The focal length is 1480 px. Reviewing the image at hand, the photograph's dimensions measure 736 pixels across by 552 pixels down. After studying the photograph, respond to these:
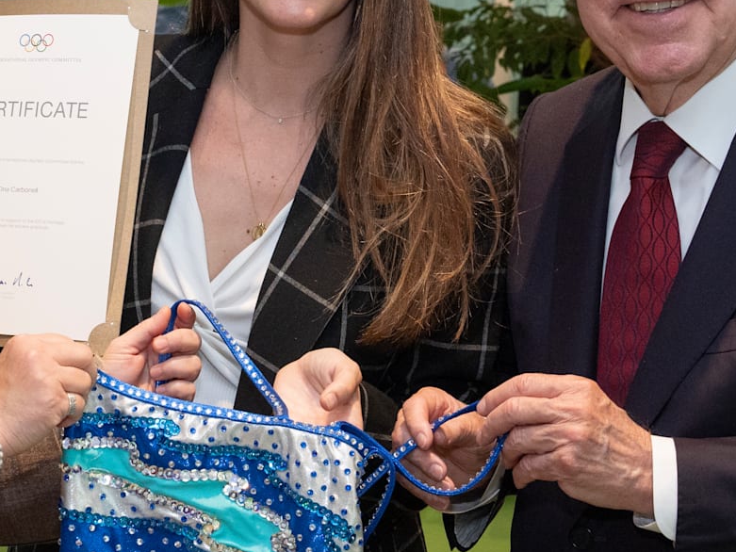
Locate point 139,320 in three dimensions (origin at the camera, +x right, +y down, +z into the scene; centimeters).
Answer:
(-28, 6, 181)

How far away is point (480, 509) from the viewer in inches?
71.7

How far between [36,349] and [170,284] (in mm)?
503

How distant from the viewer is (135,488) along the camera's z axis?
4.90 feet

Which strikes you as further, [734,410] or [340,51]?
[340,51]

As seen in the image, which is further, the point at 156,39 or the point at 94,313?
the point at 156,39

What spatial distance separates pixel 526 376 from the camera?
1.52m

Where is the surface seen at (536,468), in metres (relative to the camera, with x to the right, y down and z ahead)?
(0.17, 0.19, 1.51)

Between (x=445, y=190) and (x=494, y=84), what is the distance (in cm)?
727

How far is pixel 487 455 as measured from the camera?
1.68 metres

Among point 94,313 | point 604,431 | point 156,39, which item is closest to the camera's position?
point 604,431

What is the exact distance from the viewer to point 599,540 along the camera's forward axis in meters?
1.64

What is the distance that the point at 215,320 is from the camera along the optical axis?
159 cm

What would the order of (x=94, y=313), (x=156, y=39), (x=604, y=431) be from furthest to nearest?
(x=156, y=39) > (x=94, y=313) > (x=604, y=431)

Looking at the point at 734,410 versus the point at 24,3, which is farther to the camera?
the point at 24,3

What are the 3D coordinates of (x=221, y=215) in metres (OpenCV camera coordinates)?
(-0.19, -0.08, 1.87)

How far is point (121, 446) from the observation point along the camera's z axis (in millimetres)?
1483

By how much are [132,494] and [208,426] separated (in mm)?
109

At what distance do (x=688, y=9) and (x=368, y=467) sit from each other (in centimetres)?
60

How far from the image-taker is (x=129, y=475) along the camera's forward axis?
1.48m

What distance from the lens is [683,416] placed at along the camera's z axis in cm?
157

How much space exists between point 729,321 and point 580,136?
0.34 metres

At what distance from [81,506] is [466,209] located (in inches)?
23.7
